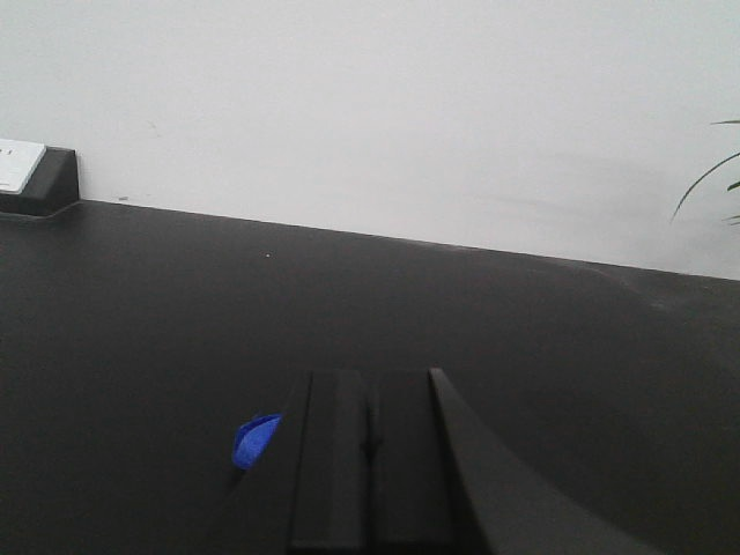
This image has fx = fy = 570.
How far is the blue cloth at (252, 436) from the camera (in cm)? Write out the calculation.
Actual span ≈ 4.0 cm
Edge pixels: (234, 465), (266, 415)
Apparent span = √((266 - 234)² + (465 - 415)²) = 59 px
Distance from the camera = focal length × actual span / apparent span = 570 × 4.0 / 59 = 38.6 cm
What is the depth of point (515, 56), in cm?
73.2
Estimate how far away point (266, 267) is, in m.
0.667
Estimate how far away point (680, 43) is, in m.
0.724
